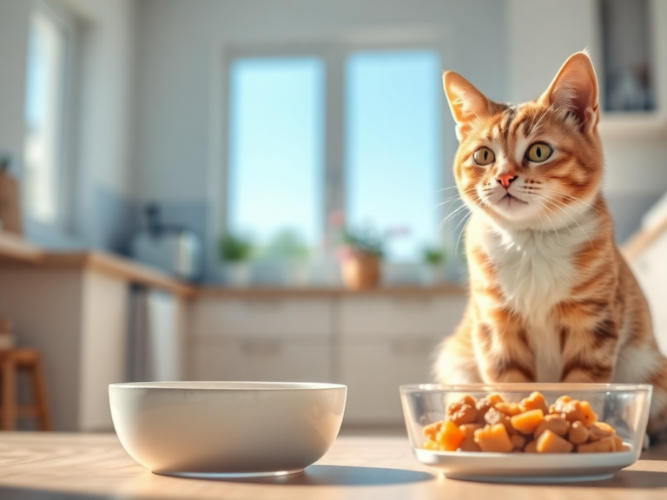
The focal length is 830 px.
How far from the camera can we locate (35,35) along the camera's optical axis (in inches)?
172

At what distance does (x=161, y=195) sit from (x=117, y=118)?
0.54 m

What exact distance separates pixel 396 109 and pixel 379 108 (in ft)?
0.35

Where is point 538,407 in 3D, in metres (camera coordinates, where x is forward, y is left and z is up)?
(0.59, -0.15, -0.11)

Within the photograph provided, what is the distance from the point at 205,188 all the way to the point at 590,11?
2465 mm

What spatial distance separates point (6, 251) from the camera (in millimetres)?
2848

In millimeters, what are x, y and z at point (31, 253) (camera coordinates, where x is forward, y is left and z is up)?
(2991, 1066, -11)

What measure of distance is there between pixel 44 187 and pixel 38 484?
4.12m

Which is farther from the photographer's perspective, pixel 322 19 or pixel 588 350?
pixel 322 19

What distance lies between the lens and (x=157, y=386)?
2.04ft

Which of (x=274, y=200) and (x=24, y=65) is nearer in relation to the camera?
(x=24, y=65)

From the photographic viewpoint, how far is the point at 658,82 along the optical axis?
13.6 ft

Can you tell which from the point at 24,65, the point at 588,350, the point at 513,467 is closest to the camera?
the point at 513,467

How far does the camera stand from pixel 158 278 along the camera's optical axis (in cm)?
396

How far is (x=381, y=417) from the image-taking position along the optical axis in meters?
4.34

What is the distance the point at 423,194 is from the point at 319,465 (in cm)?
458

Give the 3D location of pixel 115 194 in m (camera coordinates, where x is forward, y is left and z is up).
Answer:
(5.03, 1.30, 0.33)

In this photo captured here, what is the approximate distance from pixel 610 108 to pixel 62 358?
2941 mm

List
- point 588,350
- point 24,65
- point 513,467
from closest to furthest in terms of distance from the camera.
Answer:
1. point 513,467
2. point 588,350
3. point 24,65

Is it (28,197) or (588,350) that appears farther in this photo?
(28,197)

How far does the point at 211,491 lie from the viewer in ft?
1.74

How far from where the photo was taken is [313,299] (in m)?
4.50

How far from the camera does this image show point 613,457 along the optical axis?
557 millimetres
